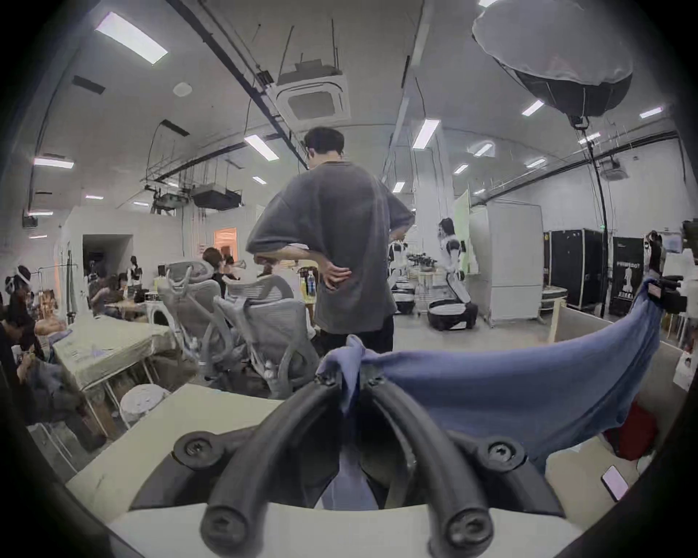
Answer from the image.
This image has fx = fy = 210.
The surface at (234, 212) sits 5748 mm from the camera.
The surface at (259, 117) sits 3585 mm from the camera.
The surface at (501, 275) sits 2441 mm from the camera.
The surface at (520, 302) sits 2397 mm from the camera.
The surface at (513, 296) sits 2420 mm from the camera.
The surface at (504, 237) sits 2353 mm from the camera.
